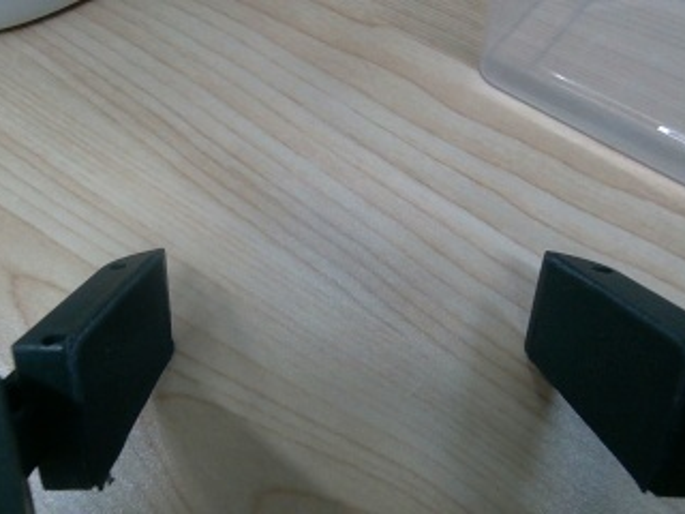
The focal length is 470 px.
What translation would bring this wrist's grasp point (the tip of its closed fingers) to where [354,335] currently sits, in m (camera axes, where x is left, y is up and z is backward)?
(-0.004, -0.015, -0.014)

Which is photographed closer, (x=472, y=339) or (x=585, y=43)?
(x=472, y=339)

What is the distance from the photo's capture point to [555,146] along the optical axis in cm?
16.0

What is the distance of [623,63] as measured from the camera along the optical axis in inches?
6.54

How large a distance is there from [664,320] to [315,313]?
0.079 m

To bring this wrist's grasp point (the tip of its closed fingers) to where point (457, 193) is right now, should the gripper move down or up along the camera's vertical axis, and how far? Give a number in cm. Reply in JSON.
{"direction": "up", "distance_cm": 2.6}

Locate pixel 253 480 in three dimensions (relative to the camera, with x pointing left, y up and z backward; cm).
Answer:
(2.1, -5.3, -10.9)

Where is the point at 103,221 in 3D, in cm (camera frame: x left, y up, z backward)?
(7.4, 1.1, -13.7)

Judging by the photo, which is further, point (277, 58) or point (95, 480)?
point (277, 58)

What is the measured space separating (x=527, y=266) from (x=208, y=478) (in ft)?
0.340

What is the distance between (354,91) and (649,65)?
3.94 inches

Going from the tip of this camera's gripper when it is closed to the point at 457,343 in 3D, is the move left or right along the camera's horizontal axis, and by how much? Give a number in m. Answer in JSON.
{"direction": "right", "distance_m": 0.031}

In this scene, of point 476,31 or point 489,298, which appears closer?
point 489,298

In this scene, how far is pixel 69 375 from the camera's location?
0.199 feet

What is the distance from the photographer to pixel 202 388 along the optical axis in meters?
0.117

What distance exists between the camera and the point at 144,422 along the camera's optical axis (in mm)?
113

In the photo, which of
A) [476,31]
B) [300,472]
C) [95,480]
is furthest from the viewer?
[476,31]

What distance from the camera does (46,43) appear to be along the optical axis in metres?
0.170

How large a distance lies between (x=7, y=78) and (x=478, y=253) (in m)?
0.177

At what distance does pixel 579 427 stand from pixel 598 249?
2.09 inches

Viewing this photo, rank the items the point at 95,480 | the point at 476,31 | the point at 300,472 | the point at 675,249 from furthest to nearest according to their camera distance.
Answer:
the point at 476,31 > the point at 675,249 > the point at 300,472 > the point at 95,480

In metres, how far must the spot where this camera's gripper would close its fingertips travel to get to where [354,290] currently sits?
0.020

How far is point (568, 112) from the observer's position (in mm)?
165

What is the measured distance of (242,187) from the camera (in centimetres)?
14.6

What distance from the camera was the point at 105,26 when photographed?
175 millimetres

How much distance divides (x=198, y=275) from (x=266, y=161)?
0.145 feet

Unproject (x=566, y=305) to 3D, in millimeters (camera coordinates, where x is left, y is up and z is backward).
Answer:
(-41, -9, -90)
